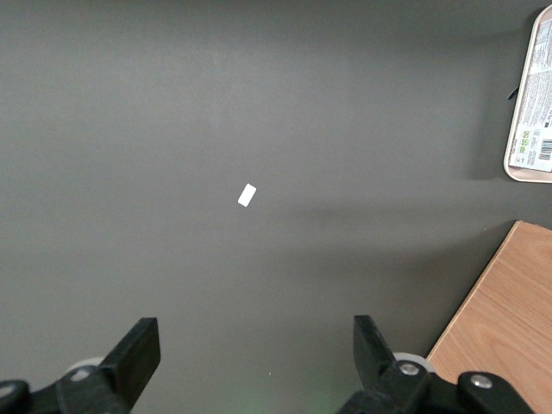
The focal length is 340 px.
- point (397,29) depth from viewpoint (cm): 50
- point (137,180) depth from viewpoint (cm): 56
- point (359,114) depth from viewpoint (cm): 53
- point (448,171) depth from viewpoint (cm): 55
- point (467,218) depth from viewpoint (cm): 57
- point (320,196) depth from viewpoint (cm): 56
